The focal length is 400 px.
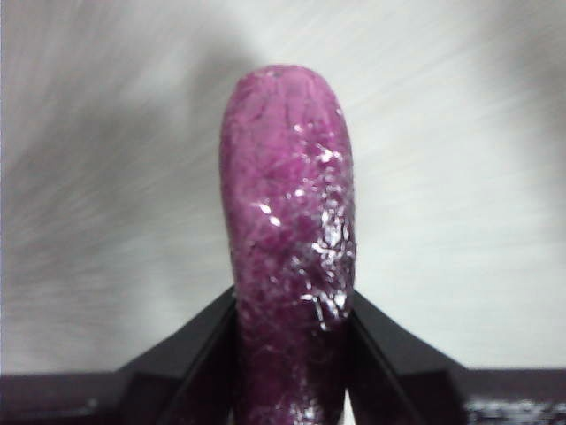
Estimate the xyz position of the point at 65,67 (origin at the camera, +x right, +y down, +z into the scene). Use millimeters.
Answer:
(-92, -60, 166)

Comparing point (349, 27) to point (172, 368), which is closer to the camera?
point (172, 368)

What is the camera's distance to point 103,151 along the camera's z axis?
169 mm

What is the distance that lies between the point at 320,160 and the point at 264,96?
0.064 feet

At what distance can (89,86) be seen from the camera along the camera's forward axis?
0.552 ft

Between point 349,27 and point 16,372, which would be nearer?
point 16,372

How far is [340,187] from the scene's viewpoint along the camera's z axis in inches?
3.64

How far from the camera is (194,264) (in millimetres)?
176

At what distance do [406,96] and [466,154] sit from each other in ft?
0.140

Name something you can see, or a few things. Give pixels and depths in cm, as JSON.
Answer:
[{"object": "eggplant", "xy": [288, 239], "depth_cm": 8.9}]

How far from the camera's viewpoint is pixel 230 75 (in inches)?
7.12

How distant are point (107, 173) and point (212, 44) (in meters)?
0.073

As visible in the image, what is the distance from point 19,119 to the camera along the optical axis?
163mm

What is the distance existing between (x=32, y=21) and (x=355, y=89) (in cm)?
14.0

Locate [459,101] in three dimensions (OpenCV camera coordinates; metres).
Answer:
(0.085, -0.056, 0.203)

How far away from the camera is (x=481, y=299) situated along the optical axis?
0.207m

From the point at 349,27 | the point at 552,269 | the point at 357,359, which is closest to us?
the point at 357,359

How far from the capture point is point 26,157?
163 mm
